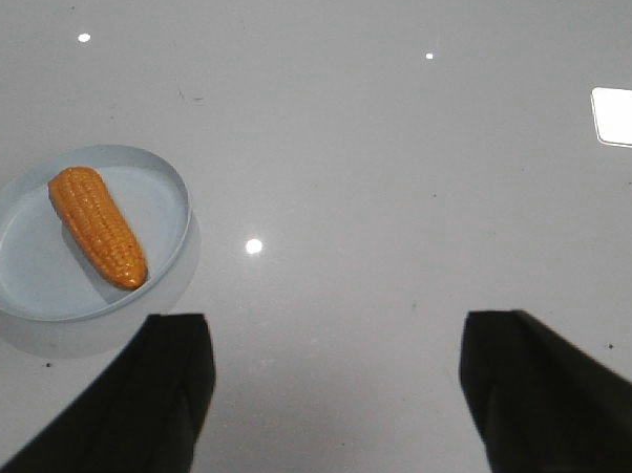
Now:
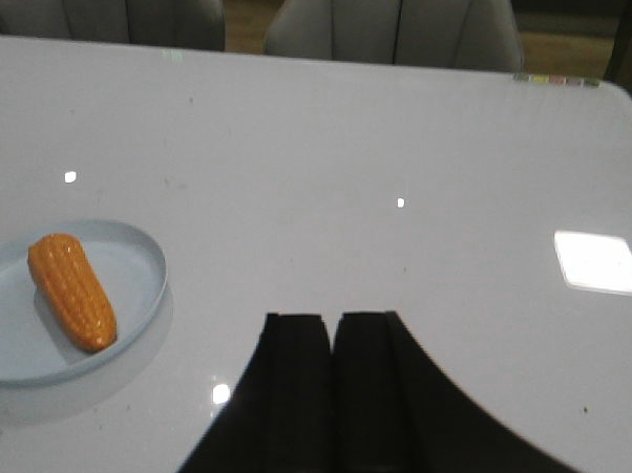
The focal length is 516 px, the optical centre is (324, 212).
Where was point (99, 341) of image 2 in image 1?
[131, 281]
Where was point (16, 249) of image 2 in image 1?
[36, 179]
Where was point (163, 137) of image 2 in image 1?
[171, 38]
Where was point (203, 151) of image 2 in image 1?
[215, 54]
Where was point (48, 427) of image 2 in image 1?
[94, 363]
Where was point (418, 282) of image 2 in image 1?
[446, 207]
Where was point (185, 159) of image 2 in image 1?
[196, 65]
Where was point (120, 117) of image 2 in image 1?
[122, 13]
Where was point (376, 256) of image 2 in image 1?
[402, 178]
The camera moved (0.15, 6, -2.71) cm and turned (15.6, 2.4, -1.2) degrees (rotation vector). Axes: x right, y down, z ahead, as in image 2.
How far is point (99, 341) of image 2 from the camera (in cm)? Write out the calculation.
In image 1: (131, 281)
Lens distortion: small
With the camera's turn undone = (131, 281) rotated by (-15.6, -2.4, 1.2) degrees = (86, 431)
Shift in y = 431 - 341 = 90 px
Pixels from centre = 431 - 212 = 219 px
Depth = (focal length * move down - pixels from centre * move ahead) / shift = (516 * 6 - 219 * (-2.71)) / 90 = (3096 - (-593.49)) / 90 = 3689.49 / 90 = 41.0 cm
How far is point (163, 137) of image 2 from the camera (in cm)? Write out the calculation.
In image 1: (171, 38)
Lens distortion: small
With the camera's turn undone = (171, 38) rotated by (-15.6, -2.4, 1.2) degrees = (158, 180)
Shift in y = 180 - 137 = 43 px
Pixels from centre = 180 - 212 = -32 px
Depth = (focal length * move down - pixels from centre * move ahead) / shift = (516 * 6 - (-32) * (-2.71)) / 43 = (3096 - 86.72) / 43 = 3009.28 / 43 = 70.0 cm
